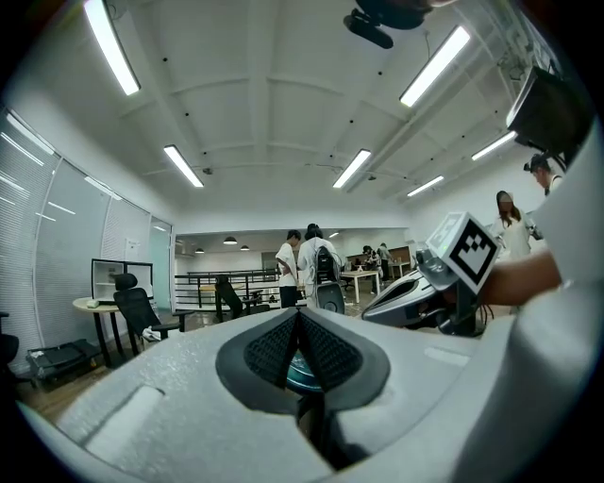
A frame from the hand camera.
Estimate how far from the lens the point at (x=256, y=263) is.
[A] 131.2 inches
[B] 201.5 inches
[B]
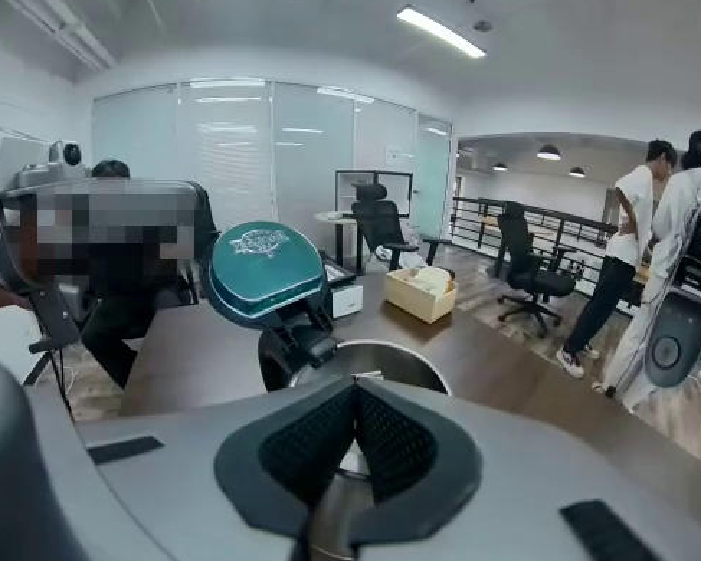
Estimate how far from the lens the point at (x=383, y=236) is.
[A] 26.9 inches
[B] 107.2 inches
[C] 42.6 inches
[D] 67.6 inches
[D]
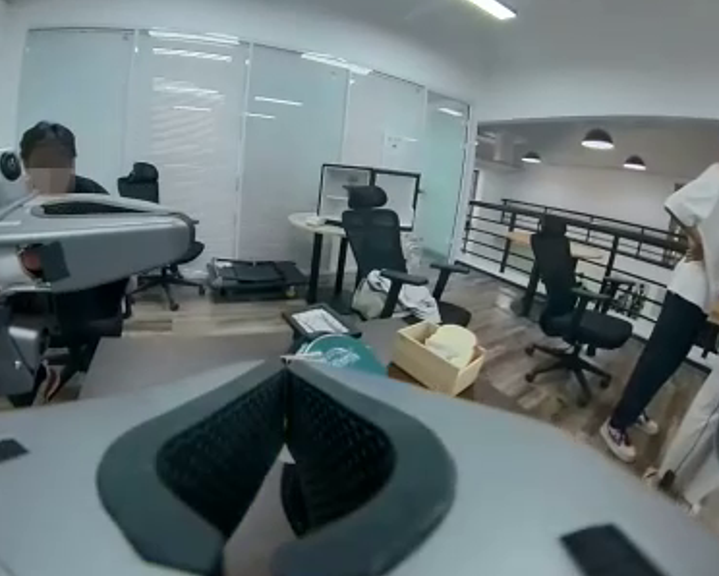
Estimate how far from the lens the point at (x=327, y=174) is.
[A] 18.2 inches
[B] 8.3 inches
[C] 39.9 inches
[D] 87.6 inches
[D]
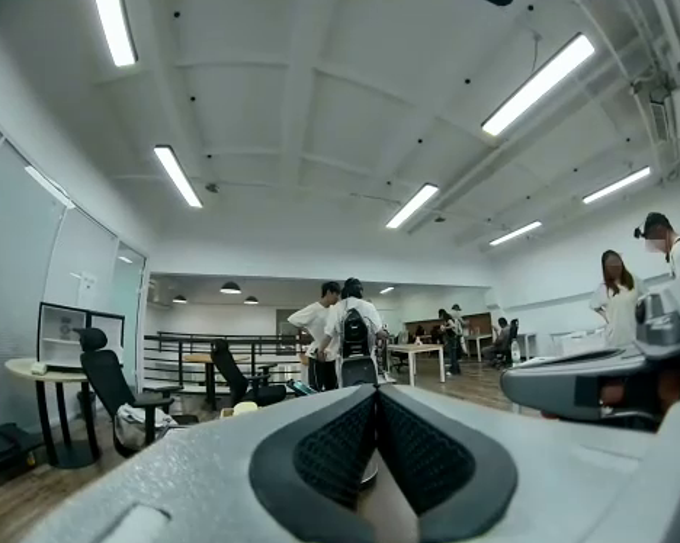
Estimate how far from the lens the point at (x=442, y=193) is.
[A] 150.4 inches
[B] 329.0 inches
[A]
